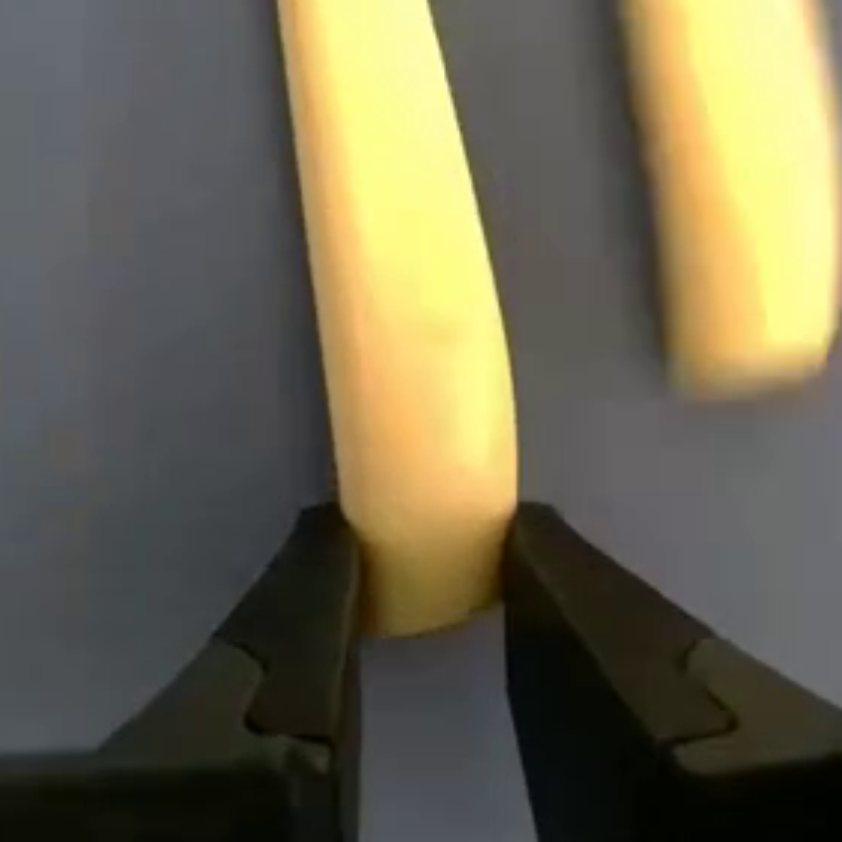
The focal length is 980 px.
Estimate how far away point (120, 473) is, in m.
0.099
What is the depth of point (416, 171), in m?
0.096
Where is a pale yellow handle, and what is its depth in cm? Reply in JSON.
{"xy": [395, 234], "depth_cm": 9.6}
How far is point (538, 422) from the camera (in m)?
0.105
